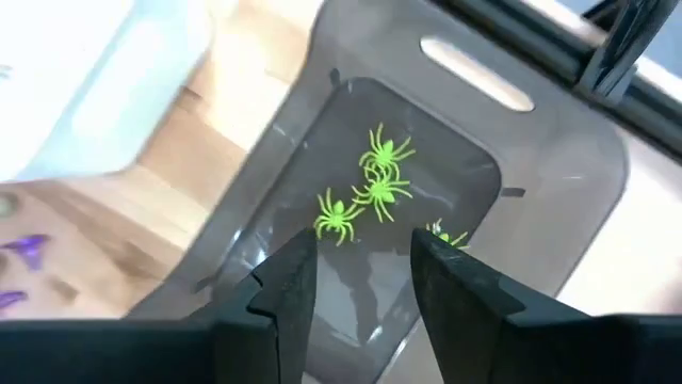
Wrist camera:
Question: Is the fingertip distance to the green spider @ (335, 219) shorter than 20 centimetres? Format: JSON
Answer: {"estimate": true}

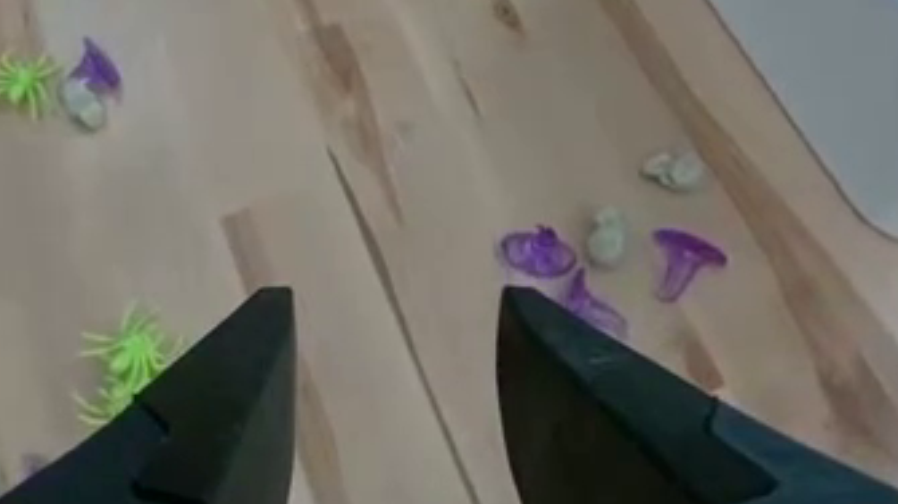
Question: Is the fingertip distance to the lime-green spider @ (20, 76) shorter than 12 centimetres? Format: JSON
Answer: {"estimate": false}

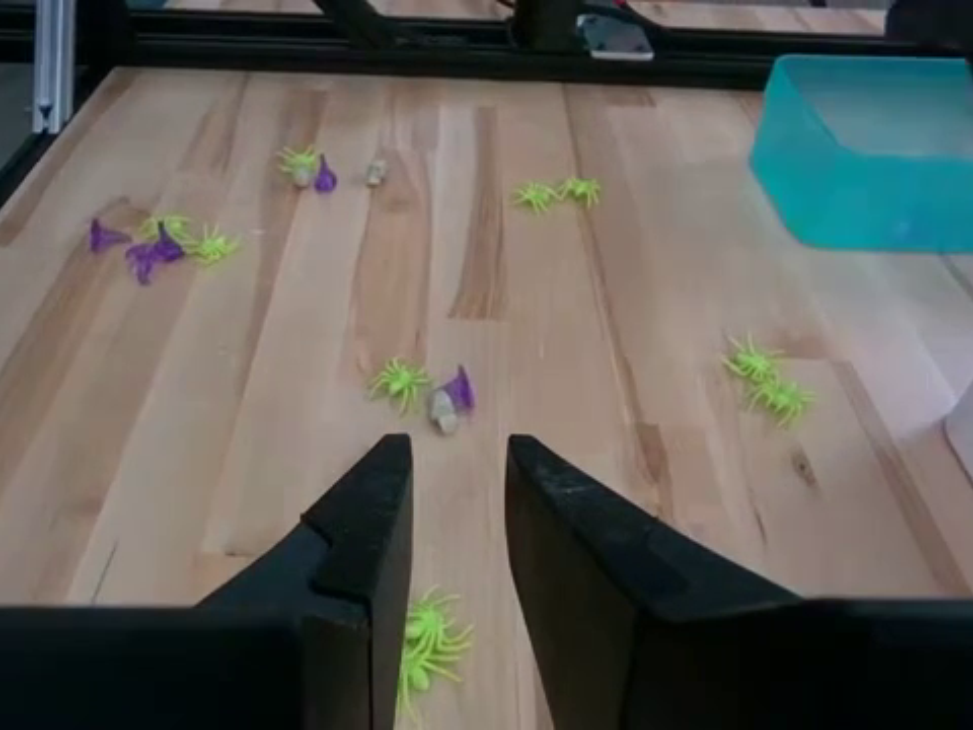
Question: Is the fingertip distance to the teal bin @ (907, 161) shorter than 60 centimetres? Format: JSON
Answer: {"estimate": true}

